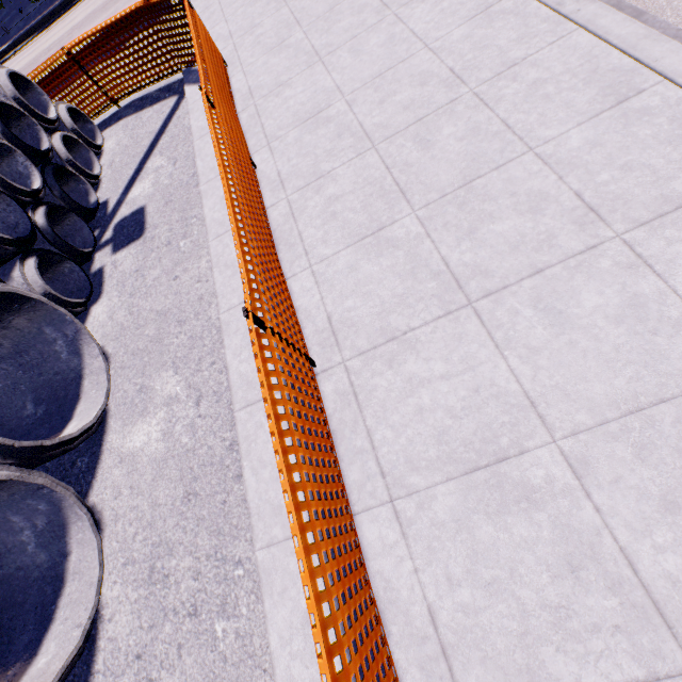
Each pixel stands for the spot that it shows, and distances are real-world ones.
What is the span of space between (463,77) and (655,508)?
4688 mm

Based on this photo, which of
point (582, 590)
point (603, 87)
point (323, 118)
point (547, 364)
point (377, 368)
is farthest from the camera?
point (323, 118)

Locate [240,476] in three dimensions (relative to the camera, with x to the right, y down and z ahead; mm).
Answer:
(-981, 1324, 3322)

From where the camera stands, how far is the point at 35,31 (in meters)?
15.3

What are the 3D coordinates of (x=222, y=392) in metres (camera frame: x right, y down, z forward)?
(-1.32, 0.57, 3.79)

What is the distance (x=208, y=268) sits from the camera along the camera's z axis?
4.69 m

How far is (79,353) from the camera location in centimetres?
460

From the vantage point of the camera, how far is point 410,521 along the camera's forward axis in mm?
2525

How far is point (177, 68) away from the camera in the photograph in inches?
287

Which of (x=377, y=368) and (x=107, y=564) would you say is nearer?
(x=377, y=368)

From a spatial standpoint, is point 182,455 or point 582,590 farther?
point 182,455

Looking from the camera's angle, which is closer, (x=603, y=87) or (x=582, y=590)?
(x=582, y=590)

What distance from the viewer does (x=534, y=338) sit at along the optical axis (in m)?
2.70

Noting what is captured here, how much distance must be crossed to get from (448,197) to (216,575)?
423cm

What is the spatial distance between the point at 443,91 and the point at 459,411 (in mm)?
3883

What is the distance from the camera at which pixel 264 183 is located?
15.5ft

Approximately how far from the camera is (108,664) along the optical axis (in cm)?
309

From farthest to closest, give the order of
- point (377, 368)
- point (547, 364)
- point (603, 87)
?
point (603, 87), point (377, 368), point (547, 364)

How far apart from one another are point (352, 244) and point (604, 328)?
2401 millimetres

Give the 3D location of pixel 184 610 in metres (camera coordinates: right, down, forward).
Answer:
(-1.38, 2.39, 3.02)

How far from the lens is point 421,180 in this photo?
3.73m

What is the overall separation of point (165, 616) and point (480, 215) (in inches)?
185

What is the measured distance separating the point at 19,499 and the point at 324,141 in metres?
5.35
